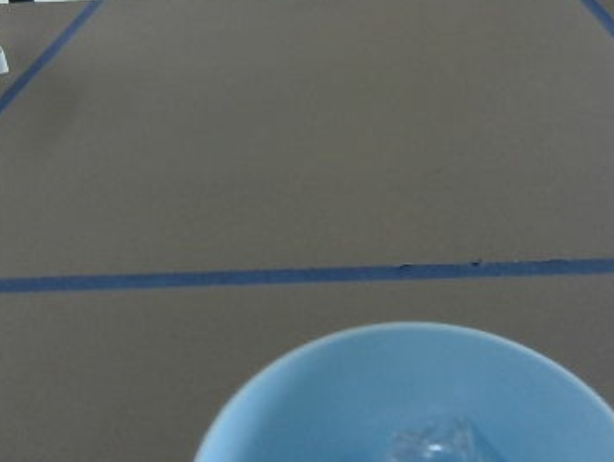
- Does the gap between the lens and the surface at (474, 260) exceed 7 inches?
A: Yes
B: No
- A
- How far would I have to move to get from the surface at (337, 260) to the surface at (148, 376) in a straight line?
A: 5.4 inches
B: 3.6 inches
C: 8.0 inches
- B
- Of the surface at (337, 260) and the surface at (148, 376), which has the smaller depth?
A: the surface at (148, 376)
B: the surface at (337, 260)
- A
